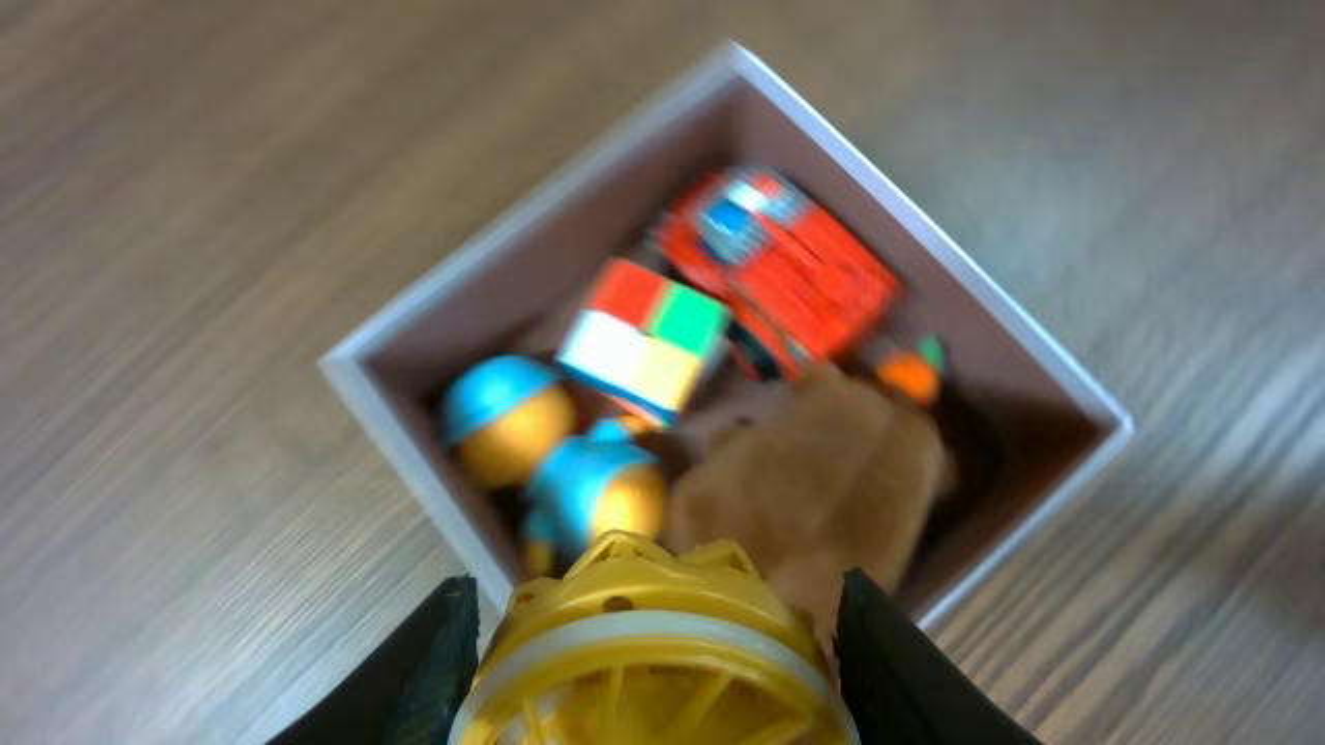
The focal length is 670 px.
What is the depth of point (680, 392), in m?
0.27
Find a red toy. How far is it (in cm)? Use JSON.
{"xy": [752, 241], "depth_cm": 25.7}
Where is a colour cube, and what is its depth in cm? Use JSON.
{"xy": [642, 350], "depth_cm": 26.9}
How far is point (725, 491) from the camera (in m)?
0.24
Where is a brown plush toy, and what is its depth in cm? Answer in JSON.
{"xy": [812, 487], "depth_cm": 23.0}
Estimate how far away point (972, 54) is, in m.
0.35
